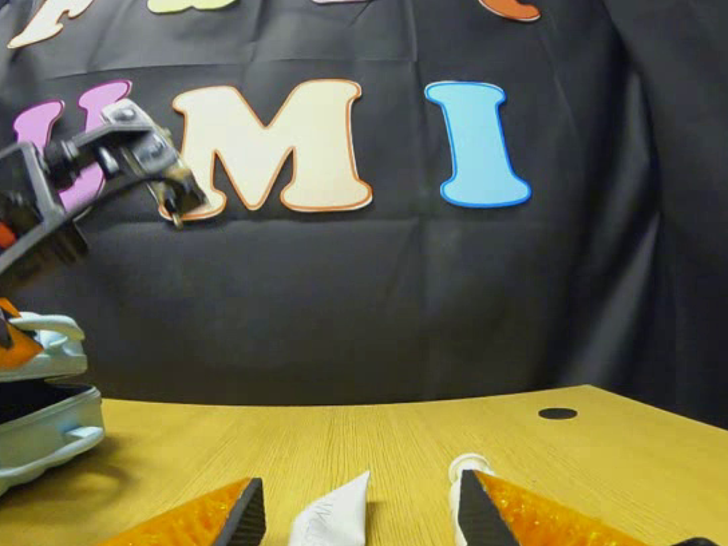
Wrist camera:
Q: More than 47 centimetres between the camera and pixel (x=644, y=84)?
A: Yes.
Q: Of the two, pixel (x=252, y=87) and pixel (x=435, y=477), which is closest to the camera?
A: pixel (x=435, y=477)
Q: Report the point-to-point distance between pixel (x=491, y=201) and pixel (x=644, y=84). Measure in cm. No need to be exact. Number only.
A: 70
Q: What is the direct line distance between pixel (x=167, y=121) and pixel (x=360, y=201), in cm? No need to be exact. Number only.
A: 45
